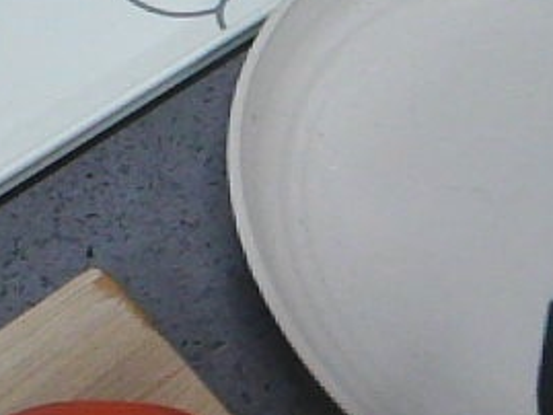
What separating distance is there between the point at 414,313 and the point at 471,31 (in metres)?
0.10

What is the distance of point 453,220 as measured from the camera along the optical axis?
265 millimetres

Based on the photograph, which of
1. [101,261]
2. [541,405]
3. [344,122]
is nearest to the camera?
[541,405]

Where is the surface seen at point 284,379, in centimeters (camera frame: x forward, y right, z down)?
(23.9, 0.2, 3.9)

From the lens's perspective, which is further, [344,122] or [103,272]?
[344,122]

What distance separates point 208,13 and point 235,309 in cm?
10.0

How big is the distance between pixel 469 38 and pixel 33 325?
152mm

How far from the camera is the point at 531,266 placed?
258 mm

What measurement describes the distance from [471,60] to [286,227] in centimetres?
8.4

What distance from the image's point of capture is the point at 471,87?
0.29 m

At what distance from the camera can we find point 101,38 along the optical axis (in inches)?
11.61

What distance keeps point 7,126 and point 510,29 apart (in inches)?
5.88

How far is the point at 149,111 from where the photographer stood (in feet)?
0.93

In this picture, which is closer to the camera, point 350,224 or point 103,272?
point 103,272

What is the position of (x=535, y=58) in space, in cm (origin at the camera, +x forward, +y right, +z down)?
(29.5, 7.6, -4.4)

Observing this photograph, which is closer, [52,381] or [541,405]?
[541,405]

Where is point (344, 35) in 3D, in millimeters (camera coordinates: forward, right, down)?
(287, 20, -49)

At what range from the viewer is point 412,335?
24.6 centimetres

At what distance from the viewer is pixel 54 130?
271 mm

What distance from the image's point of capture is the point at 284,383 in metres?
0.24

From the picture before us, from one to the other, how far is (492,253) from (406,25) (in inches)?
2.98

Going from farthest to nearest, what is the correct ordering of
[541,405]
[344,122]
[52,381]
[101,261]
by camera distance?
[344,122]
[101,261]
[52,381]
[541,405]

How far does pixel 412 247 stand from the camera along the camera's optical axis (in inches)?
10.20
